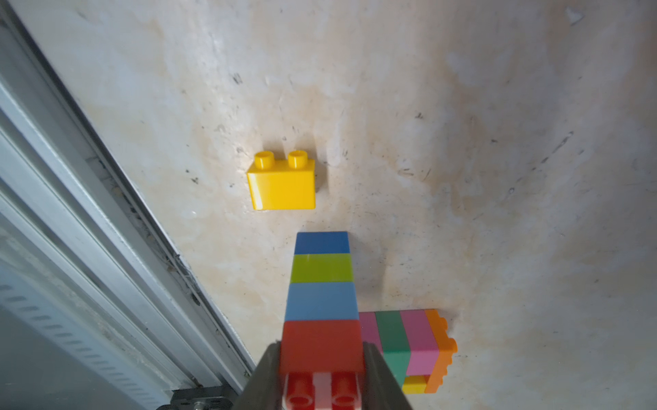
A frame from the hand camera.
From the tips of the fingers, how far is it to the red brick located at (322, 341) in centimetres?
1.0 cm.
